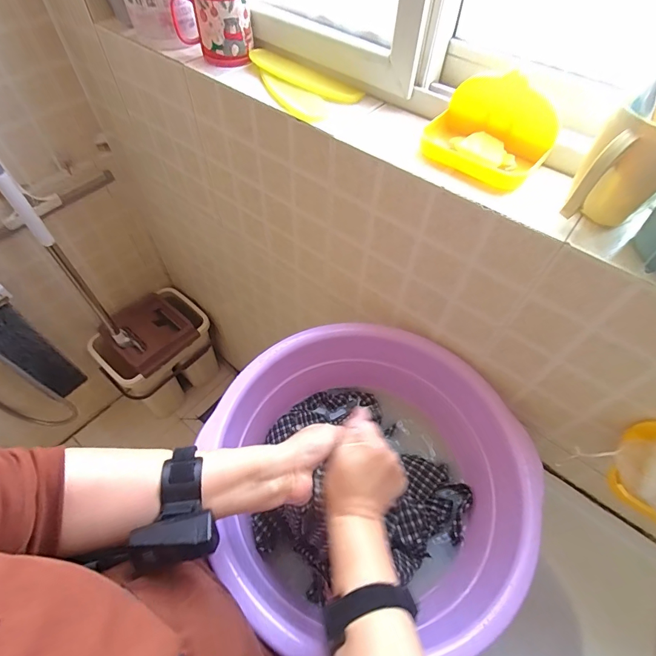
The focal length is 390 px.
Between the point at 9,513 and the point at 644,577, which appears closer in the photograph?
the point at 9,513

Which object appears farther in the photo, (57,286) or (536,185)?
(57,286)

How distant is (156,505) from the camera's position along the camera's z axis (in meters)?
0.356

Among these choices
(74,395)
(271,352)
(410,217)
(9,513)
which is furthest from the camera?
(74,395)

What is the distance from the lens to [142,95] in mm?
766

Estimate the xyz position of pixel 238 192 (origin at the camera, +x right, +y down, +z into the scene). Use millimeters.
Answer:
(-168, -253, 721)

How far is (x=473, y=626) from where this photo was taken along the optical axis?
16.11 inches

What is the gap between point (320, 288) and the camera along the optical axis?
2.471 ft

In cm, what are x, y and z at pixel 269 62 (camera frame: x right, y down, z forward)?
(-8.8, -40.0, 57.6)

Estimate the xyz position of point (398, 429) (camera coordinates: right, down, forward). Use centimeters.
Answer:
(11.9, 17.0, 64.9)

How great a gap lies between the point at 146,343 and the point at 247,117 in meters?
0.847

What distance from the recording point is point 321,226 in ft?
1.997

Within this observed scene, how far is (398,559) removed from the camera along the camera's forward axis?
1.661 feet

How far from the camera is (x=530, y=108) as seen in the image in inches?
16.97

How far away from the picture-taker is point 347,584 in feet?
1.119

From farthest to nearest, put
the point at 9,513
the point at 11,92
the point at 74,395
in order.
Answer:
1. the point at 74,395
2. the point at 11,92
3. the point at 9,513

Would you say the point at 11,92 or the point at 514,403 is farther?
the point at 11,92

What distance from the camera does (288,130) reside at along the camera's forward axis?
0.518 metres

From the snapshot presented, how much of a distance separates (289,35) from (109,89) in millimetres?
461

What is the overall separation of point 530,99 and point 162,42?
57.8 cm

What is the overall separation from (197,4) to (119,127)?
1.475ft

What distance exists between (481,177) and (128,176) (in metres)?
0.917

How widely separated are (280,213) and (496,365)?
1.434 feet
